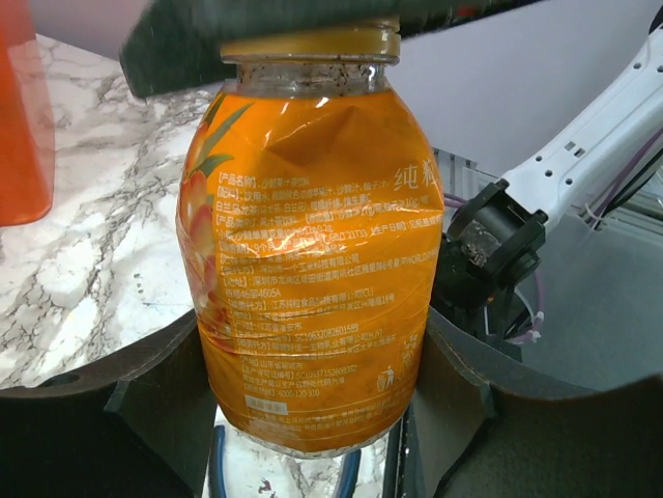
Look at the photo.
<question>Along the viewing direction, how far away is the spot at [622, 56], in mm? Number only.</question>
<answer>554</answer>
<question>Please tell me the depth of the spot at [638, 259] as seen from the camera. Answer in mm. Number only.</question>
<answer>650</answer>
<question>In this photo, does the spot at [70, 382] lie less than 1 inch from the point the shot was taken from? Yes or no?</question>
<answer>no</answer>
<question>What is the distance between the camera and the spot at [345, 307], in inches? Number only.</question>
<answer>3.5</answer>
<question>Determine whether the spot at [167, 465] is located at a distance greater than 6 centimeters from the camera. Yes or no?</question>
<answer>yes</answer>
